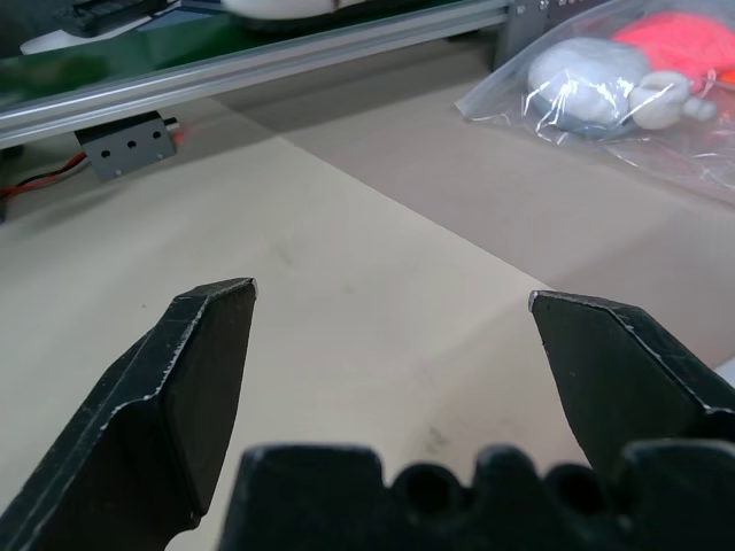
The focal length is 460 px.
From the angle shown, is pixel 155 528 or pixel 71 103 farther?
pixel 71 103

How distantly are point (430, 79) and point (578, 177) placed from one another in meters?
0.176

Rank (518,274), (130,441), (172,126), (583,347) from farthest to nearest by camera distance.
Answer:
(172,126), (518,274), (583,347), (130,441)

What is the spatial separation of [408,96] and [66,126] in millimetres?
262

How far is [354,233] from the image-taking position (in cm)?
28.4

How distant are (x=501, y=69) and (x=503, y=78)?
0.011 meters

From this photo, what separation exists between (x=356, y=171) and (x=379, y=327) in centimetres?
14.0

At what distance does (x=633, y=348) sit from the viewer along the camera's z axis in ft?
0.229

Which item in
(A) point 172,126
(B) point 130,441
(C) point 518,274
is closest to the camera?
(B) point 130,441

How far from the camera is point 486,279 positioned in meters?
0.253

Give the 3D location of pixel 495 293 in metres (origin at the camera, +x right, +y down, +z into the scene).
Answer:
(0.072, 0.010, 0.246)

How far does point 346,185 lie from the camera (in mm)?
319

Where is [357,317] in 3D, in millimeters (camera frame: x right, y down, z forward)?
(-3, 23, 239)

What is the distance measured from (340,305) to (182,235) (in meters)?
0.122

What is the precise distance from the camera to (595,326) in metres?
0.080

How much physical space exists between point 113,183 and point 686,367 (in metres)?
0.362

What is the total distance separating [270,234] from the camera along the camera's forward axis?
0.288 metres

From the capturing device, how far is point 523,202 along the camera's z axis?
29.6 centimetres

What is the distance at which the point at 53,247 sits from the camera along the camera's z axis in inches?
11.42

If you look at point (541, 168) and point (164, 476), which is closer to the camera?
point (164, 476)

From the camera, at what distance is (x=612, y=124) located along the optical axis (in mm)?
313

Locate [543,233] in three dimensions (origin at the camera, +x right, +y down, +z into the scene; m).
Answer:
(0.110, -0.025, 0.275)

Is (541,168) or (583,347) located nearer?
(583,347)
